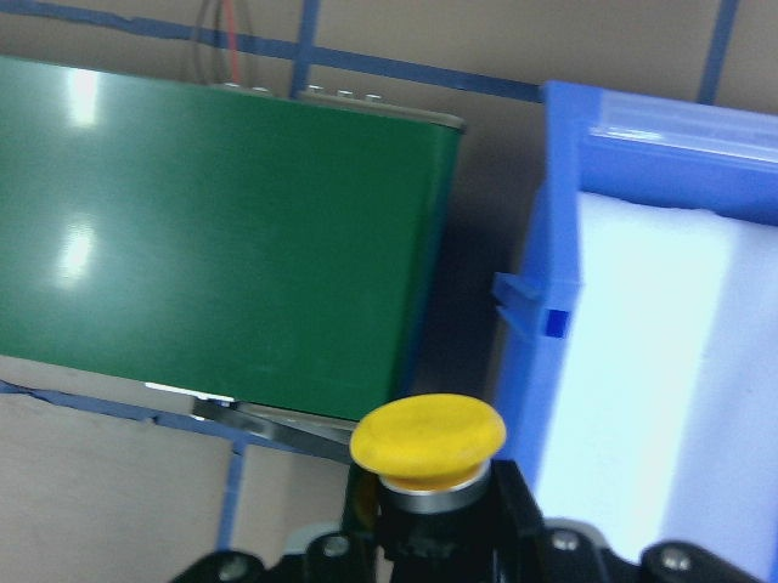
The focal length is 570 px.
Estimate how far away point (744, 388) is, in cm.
31.3
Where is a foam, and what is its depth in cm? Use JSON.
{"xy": [663, 431], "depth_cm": 31.8}
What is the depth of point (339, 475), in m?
0.365
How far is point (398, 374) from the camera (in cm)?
28.3
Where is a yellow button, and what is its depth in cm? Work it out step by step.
Position in the image: (428, 442)
Edges: (350, 442), (502, 442)
Apparent size = 502 - 350 = 152 px
Actual size ≈ 4.0 cm
Depth = focal length · actual size / apparent size = 570 · 4.0 / 152 = 15.0 cm
